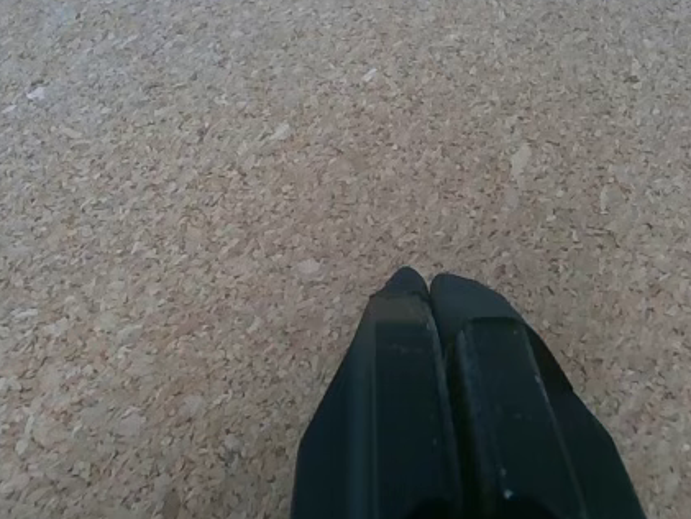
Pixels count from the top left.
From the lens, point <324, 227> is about 12.0 cm away.
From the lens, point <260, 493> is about 9.3 cm away.
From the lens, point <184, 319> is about 11.1 cm away.
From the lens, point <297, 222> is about 12.1 cm away.
